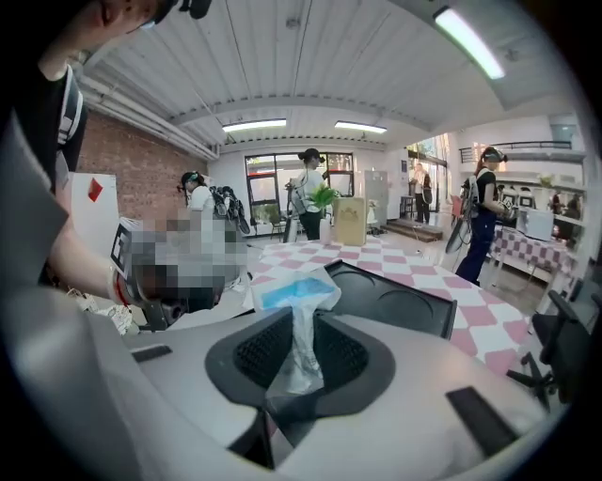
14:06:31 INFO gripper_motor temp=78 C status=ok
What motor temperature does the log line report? The log line reports a gripper motor temperature of 78 C.
distance camera the point at pixel (404,301)
(Unit: metres) about 0.18 m
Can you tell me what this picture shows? It is a fisheye view of a bright room where several people wearing caps stand around, with a checked tablecloth, a black tray and a gripper holding a clear plastic item in front.
depth from camera for the point at pixel (293,293)
(Unit: metres) about 0.11 m
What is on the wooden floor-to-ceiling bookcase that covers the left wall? There is no bookcase covering the left wall, which is bare brick.
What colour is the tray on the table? The tray is black.
